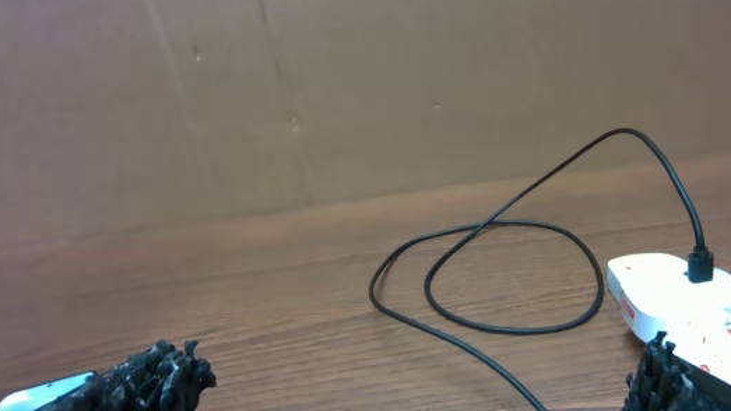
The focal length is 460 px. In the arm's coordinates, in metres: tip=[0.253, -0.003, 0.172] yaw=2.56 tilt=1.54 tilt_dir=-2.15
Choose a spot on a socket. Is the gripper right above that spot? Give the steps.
Socket: at (679, 301)
Where the gripper would land: below the picture
Offset right in the picture ~ 0.150 m
Offset up in the picture ~ 0.162 m
Picture right, in the arm's axes = (cos(yaw), sin(yaw)) = (cos(2.56), sin(2.56)) = (-0.836, 0.549)
Picture up, in the arm's axes = (-sin(yaw), cos(yaw)) = (-0.549, -0.836)
Move = offset right * picture right + offset up * picture up = 0.150 * (-0.836, 0.549) + 0.162 * (-0.549, -0.836) = (-0.214, -0.053) m
Goal = tip + move = (0.253, -0.003) + (-0.214, -0.053) = (0.039, -0.056) m
Length of the move = sqrt((-0.214)**2 + (-0.053)**2) = 0.220 m
Lined up (within 0.02 m)? 0.220 >= 0.02, so no
